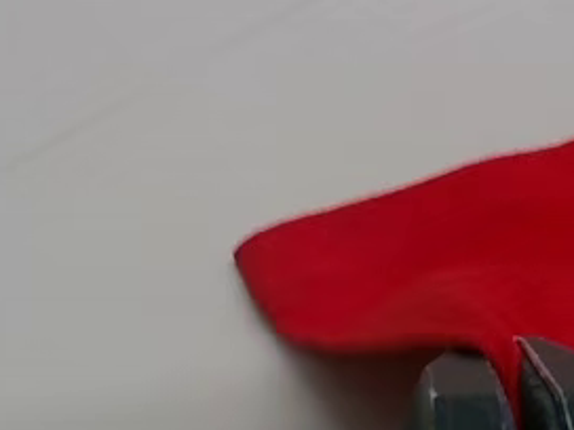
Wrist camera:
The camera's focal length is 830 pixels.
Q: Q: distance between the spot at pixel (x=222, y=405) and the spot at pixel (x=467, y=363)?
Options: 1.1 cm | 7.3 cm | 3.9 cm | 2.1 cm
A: 7.3 cm
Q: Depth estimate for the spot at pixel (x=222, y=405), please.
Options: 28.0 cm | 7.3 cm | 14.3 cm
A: 14.3 cm
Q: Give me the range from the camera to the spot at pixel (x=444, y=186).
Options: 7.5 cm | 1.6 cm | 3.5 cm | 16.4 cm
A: 16.4 cm
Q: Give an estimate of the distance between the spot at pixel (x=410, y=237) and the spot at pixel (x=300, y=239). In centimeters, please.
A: 2.1 cm
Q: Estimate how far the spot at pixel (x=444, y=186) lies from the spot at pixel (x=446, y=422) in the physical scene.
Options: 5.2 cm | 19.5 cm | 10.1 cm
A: 10.1 cm
